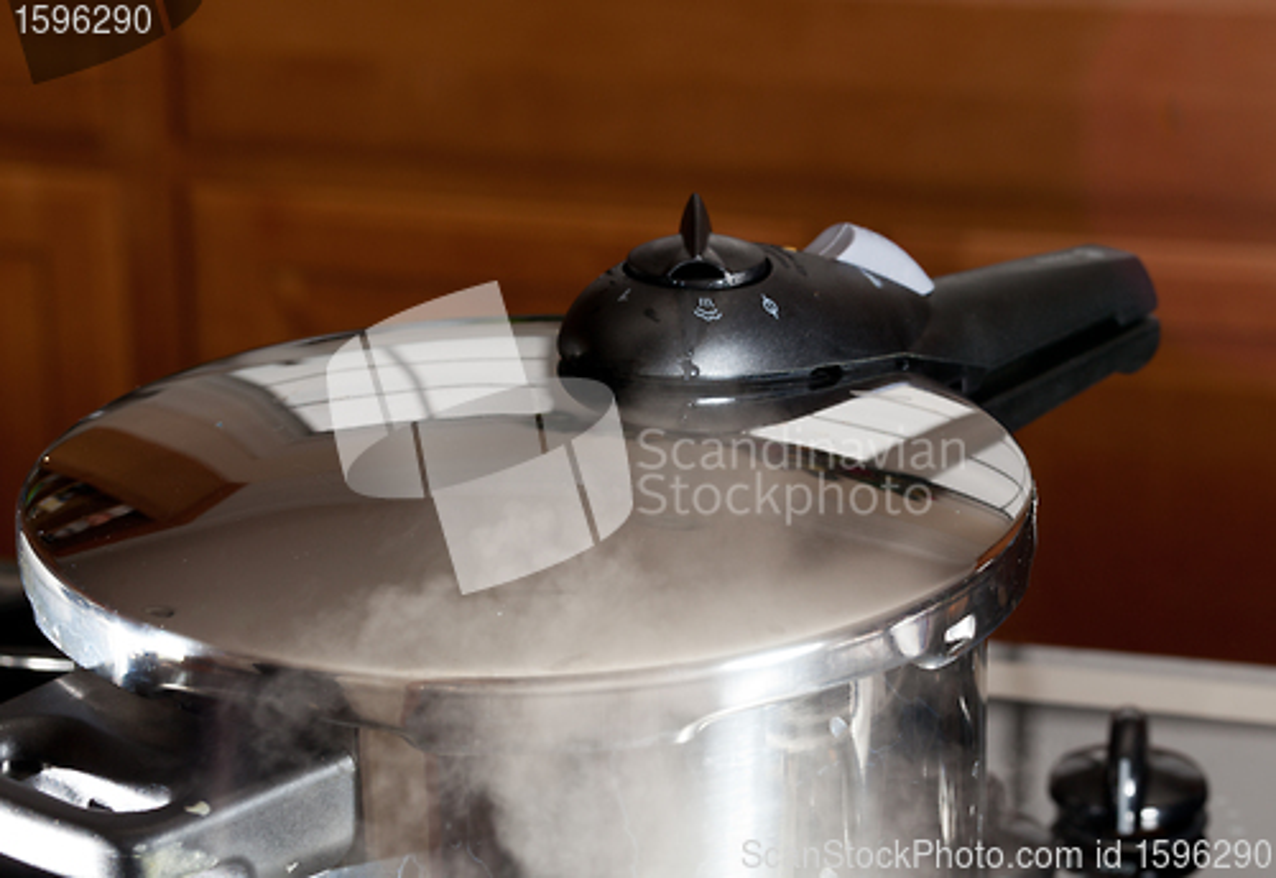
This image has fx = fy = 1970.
depth from camera for the black lid handle
In cm, please. Return JSON.
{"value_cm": 56.3}
Tell me how far it is between the black lid handle at (1039, 327) and the shiny metal lid at (539, 560). In cm, please. Return JSON.
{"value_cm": 21.2}
Could you estimate how far the shiny metal lid is from the camera, in cm? Return JSON.
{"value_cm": 41.0}
I need the actual distance from pixel (710, 447) to pixel (937, 315), not the on-screen one. In cm, please. Return JSON.
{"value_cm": 11.1}
How far is pixel (937, 315) from where the picture was taken, in cm? Return JSON.
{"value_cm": 53.2}
